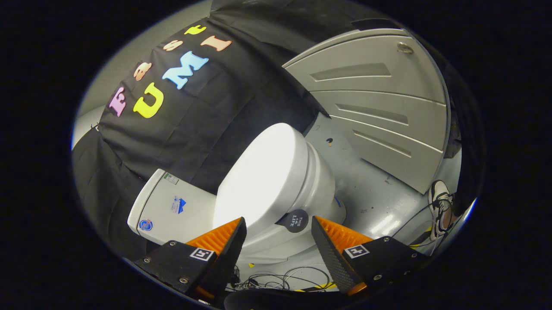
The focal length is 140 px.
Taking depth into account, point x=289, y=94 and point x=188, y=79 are 869mm apart.
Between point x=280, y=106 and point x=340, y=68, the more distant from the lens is point x=280, y=106.
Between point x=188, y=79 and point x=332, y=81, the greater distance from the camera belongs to point x=188, y=79.
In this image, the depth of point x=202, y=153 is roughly 1025mm.
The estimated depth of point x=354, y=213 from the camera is 452mm.
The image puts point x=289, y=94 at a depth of 1073mm.
